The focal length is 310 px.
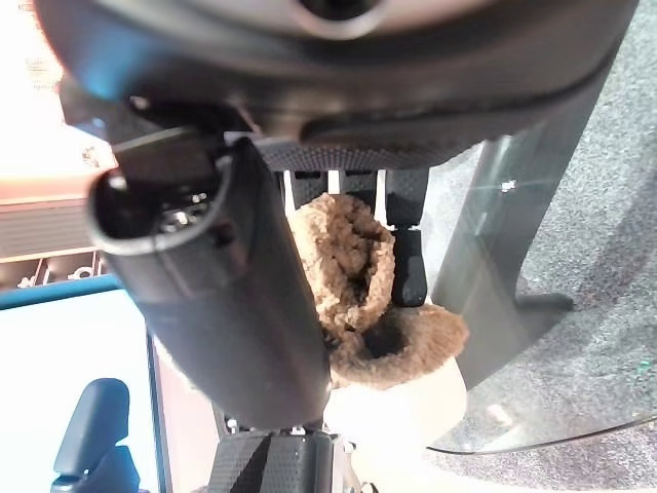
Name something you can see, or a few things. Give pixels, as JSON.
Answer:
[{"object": "cloth", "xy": [353, 257]}]

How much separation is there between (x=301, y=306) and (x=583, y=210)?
0.21m

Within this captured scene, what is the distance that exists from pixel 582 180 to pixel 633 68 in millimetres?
62

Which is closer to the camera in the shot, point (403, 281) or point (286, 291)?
point (286, 291)

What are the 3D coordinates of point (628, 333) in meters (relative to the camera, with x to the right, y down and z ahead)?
(0.184, 0.047, 0.186)

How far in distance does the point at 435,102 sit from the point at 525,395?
0.937 feet

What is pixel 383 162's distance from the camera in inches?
3.22

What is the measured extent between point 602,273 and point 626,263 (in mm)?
15

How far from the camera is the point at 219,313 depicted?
5.6cm

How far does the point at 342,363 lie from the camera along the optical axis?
92 millimetres

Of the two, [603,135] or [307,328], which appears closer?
[307,328]

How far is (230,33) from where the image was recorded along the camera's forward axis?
0.04 m

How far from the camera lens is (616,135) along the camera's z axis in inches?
6.79

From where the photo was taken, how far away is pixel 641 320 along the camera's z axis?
178 millimetres

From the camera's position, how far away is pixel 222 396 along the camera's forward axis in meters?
0.07

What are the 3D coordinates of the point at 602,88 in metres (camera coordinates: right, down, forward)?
(0.157, -0.096, 0.174)

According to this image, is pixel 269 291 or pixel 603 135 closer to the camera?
pixel 269 291

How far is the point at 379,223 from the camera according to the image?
0.11 m
